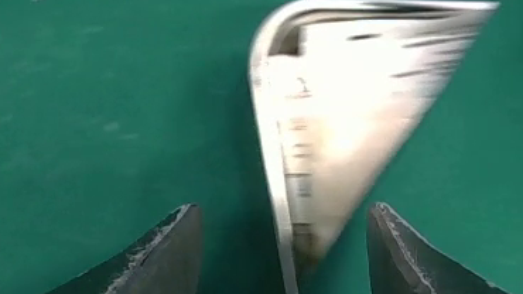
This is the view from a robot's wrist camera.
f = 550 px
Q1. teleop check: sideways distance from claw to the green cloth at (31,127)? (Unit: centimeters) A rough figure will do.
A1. left: 9 cm

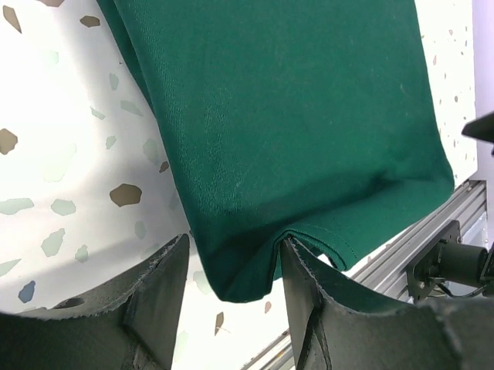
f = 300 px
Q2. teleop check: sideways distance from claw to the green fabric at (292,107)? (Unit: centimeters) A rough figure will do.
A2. right: 4 cm

